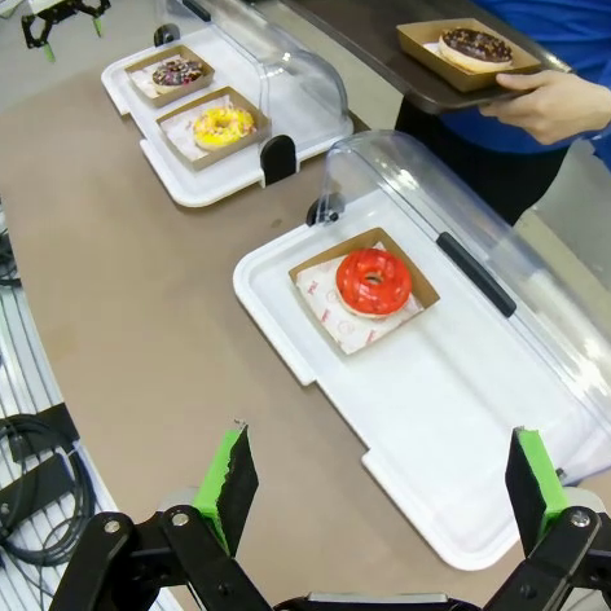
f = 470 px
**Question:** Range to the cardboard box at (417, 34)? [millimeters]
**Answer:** 452mm.

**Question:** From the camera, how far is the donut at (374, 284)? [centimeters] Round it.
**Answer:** 56cm.

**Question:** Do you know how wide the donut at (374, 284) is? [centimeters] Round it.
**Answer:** 9cm.

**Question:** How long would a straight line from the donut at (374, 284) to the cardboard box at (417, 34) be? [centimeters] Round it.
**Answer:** 30cm.

